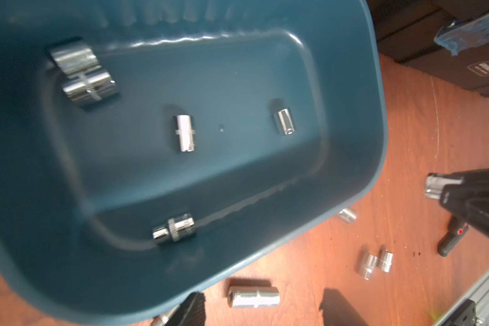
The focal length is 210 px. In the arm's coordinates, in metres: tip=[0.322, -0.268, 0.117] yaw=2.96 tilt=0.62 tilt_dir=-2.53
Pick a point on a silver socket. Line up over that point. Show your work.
Silver socket: at (244, 297)
Where the gripper would land: (241, 264)
Gap right in the image ~ 0.021 m
Gap up in the image ~ -0.054 m
Image right, in the arm's axes = (cos(yaw), sin(yaw)) = (cos(2.96), sin(2.96)) = (-0.984, 0.181)
Image up, in the arm's axes = (-sin(yaw), cos(yaw)) = (-0.181, -0.984)
Move = gap right * image right + gap up * image up = 0.021 * (-0.984, 0.181) + (-0.054) * (-0.181, -0.984) = (-0.011, 0.057) m
New position = tip + move = (0.322, -0.268) + (-0.011, 0.057) = (0.311, -0.211) m
Length of the move = sqrt((-0.011)**2 + 0.057**2) = 0.058 m
Lined up before moving (within 0.02 m)? 0.058 >= 0.02, so no
